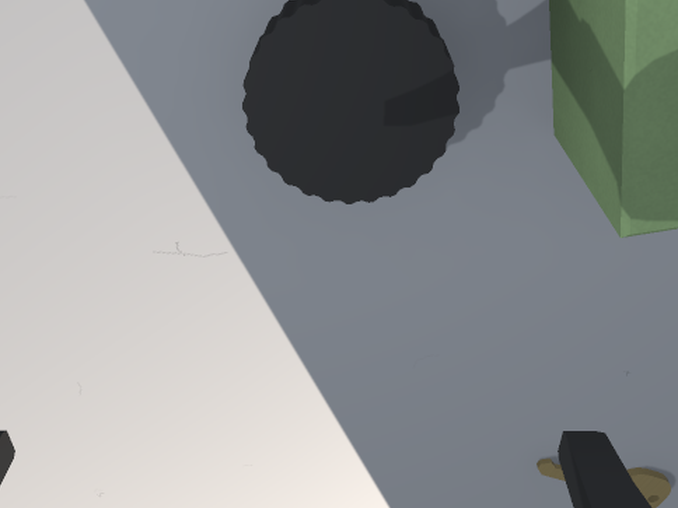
1. For this photo, is the cap @ column 350, row 93 or the point at column 188, row 276 closer to the camera?
The cap @ column 350, row 93 is nearer the lens.
2. Is the cube @ column 675, row 66 less than 0.2 metres out from the lens? Write 1 for yes and 0 for no.
1
3. is the point at column 465, row 434 further away than 0.57 metres from cam
Write 1 for yes and 0 for no.
0
4. Find the distance between the point at column 408, row 137 and the camera.
Approximately 0.155 metres.
5. farther from camera: the point at column 622, row 244 or the point at column 46, row 452?
The point at column 46, row 452, I'd say.
6. does the point at column 317, row 416 sit further than 0.41 metres away from the lens
Write 1 for yes and 0 for no.
0
